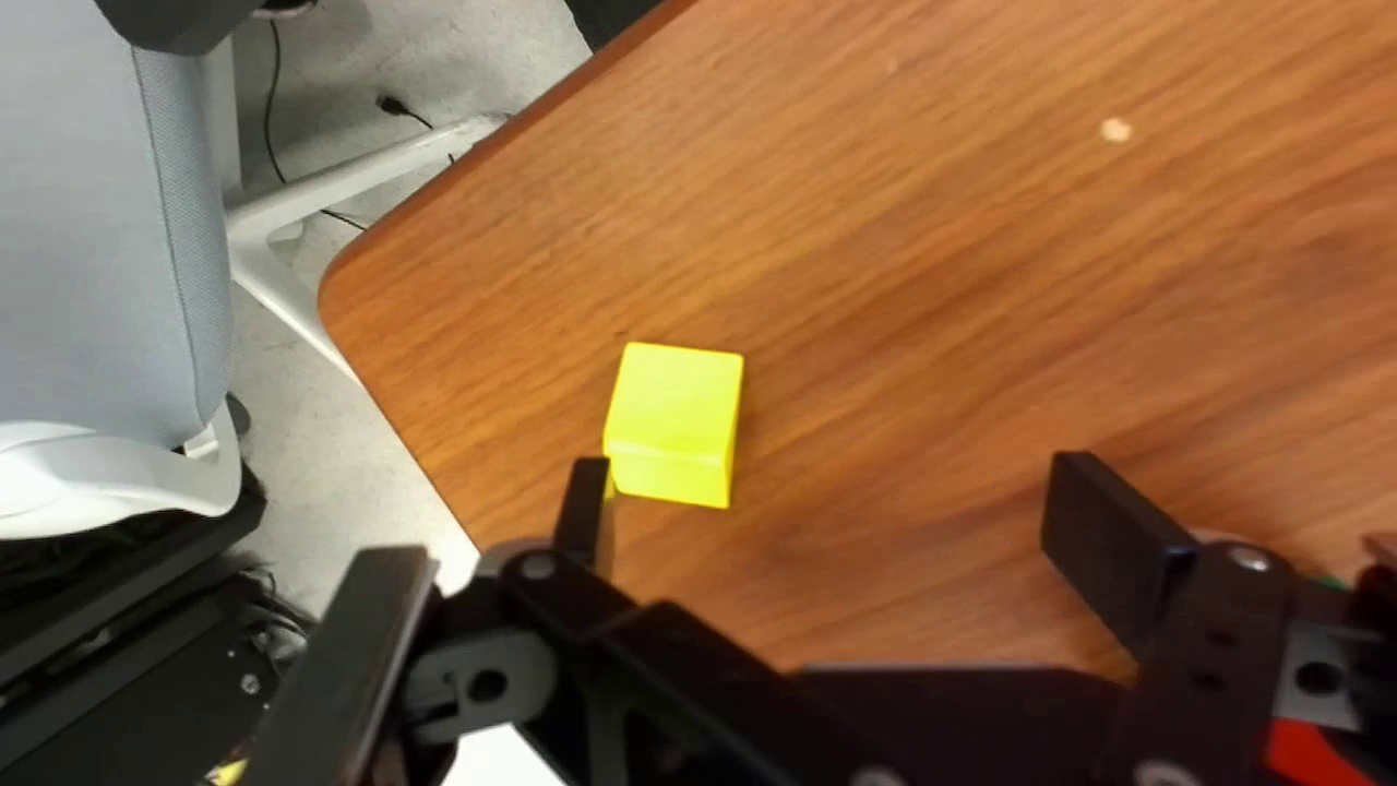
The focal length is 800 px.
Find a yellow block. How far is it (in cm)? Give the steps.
Position in the image: (676, 426)
Edges: (662, 500), (680, 347)
Size in pixels = sqrt((680 - 662)^2 + (500 - 347)^2) = 154 px
Physical size: about 3.7 cm
Depth = focal length * physical size / size in pixels = 800 * 3.7 / 154 = 19.2 cm
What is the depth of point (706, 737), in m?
0.078
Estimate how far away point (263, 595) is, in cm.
115.7
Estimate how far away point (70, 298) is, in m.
0.581
